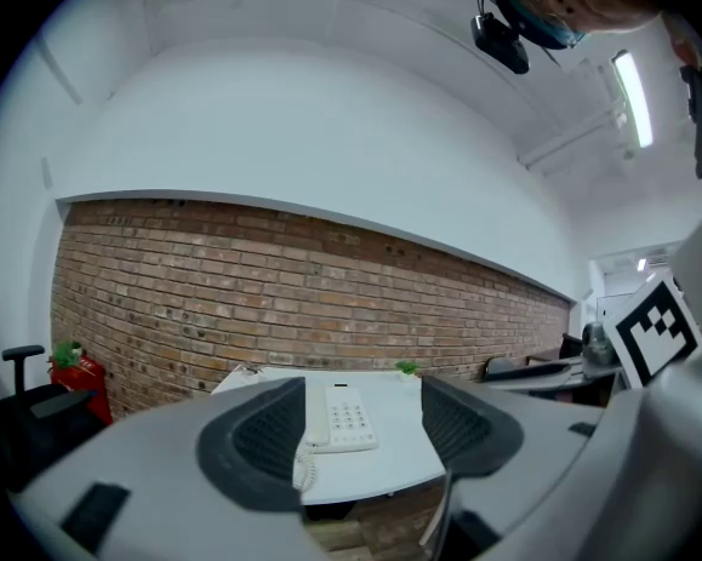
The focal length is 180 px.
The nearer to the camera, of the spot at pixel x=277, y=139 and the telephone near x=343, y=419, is the telephone near x=343, y=419.
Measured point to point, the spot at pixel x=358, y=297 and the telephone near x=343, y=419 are 544 mm apart.
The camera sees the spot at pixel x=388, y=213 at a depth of 776 mm.
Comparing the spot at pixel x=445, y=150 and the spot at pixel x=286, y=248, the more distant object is the spot at pixel x=445, y=150.
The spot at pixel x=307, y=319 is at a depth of 769 mm.
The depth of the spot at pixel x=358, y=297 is 837 mm.
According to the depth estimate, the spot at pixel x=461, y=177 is 954 mm from the camera.
